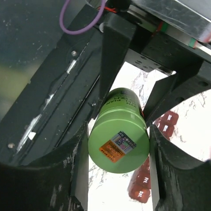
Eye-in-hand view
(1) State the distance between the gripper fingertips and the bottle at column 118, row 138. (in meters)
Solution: 0.020 m
